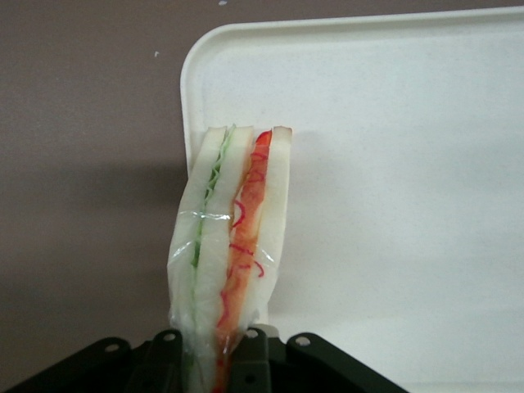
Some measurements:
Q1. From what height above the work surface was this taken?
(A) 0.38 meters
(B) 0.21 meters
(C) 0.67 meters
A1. B

